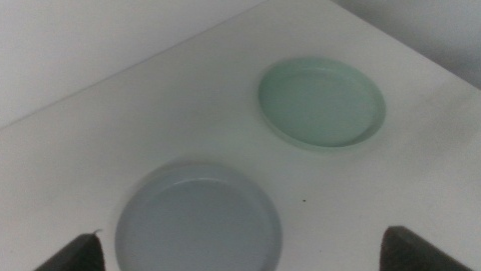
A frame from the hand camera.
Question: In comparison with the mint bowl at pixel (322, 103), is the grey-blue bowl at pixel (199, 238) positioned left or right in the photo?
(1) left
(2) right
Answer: 1

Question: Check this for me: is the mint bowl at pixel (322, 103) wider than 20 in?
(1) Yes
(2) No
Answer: 2

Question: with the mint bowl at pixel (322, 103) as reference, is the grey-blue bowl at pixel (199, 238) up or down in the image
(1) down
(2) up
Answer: 1

